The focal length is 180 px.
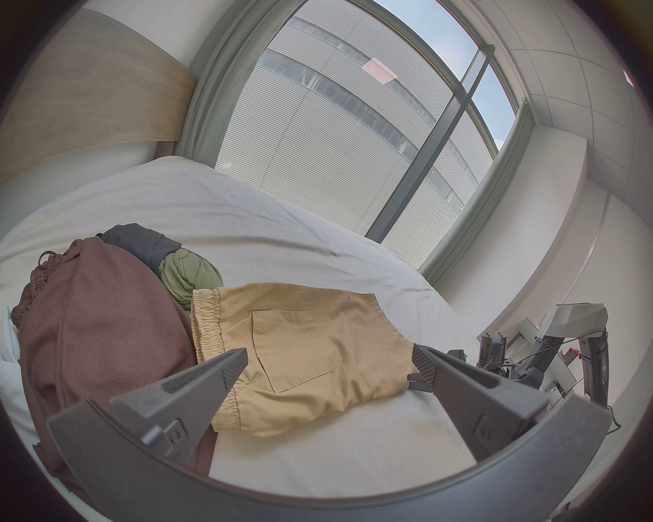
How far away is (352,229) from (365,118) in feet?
2.900

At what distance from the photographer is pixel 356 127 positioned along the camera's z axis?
3.423 feet

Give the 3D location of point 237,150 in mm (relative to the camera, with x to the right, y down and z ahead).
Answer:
(-563, -700, 920)

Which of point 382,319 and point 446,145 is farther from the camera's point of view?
point 446,145

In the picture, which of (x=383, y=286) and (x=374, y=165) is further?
(x=374, y=165)

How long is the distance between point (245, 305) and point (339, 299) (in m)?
0.243

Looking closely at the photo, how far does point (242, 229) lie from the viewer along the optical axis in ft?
1.618

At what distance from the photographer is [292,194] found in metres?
1.191

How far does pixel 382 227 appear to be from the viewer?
145.3cm

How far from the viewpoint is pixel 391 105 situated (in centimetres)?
99.3

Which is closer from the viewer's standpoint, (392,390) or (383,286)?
(392,390)

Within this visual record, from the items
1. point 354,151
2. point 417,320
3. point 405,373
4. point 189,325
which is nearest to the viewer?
point 189,325

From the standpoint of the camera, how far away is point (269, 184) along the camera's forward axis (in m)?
1.105

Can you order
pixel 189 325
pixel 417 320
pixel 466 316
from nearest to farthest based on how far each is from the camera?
pixel 189 325
pixel 417 320
pixel 466 316

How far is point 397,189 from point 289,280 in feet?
4.430

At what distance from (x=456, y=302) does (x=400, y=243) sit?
962 mm

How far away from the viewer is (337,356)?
281mm

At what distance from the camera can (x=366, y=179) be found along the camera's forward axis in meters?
1.285

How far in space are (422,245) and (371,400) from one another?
171.3 cm

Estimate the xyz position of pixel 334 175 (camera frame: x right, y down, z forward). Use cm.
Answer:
(5.8, -62.6, 119.7)

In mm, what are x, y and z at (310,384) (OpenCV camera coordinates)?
(-22, 163, 204)

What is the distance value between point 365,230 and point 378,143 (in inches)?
28.92

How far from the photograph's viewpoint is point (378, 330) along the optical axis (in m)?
0.431
